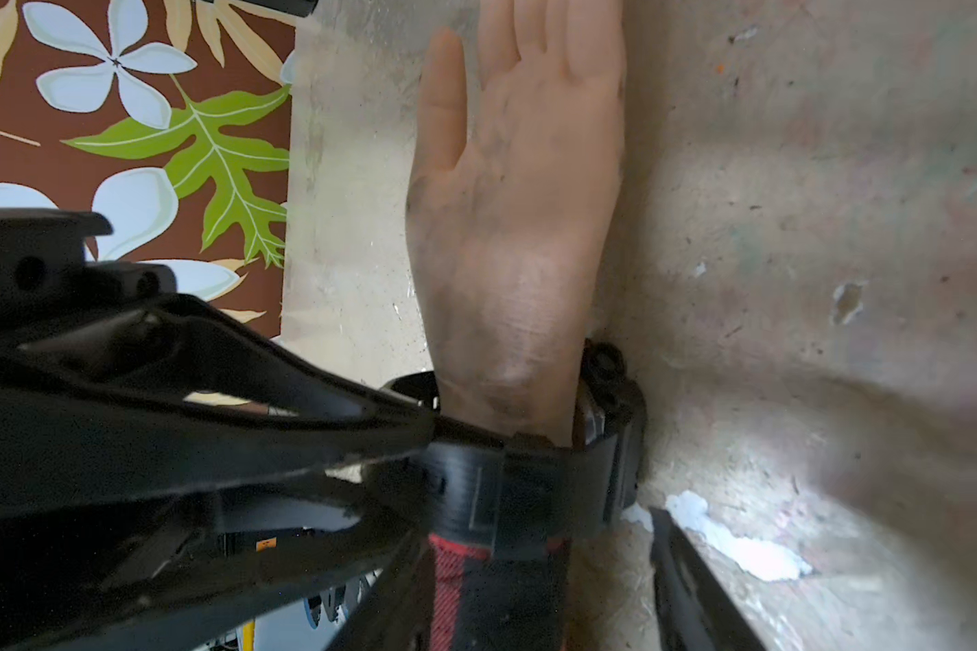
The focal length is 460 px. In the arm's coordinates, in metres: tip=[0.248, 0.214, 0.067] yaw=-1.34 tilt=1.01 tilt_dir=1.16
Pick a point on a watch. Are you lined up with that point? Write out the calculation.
Watch: pixel (611, 442)
Where the gripper would land if lowered straight down: (707, 490)
Offset right in the image ≈ -0.010 m
Offset up in the image ≈ 0.015 m
Image right, in the arm's axes = (cos(yaw), sin(yaw)) = (cos(-1.34), sin(-1.34)) = (0.229, -0.973)
Image up, in the arm's axes = (-sin(yaw), cos(yaw)) = (0.973, 0.229)
Move = offset right × image right + offset up × image up = -0.010 × (0.229, -0.973) + 0.015 × (0.973, 0.229) = (0.012, 0.013) m
Goal = tip + move = (0.248, 0.214) + (0.012, 0.013) = (0.260, 0.227) m
Distance to move = √(0.012² + 0.013²) = 0.018 m
Lined up (within 0.02 m)? 0.018 < 0.02, so yes
